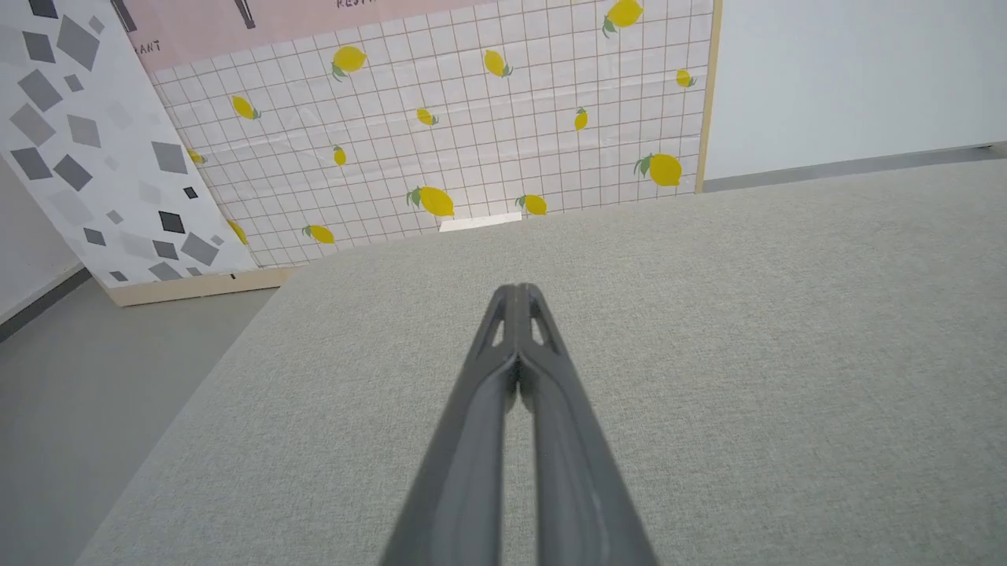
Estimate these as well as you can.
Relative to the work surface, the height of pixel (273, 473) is 0.0 inches.
